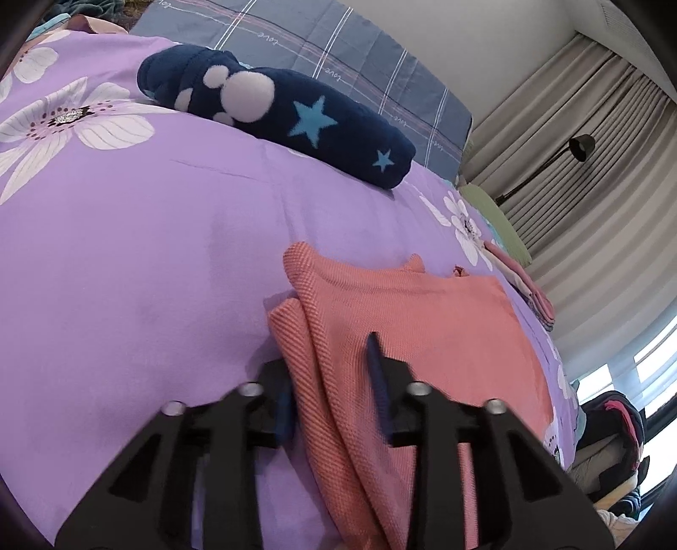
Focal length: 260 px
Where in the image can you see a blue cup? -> no blue cup in this image
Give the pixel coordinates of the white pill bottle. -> not in frame
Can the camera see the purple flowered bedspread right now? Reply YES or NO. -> YES
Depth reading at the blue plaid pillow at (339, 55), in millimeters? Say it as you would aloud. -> six hundred forty-four millimetres
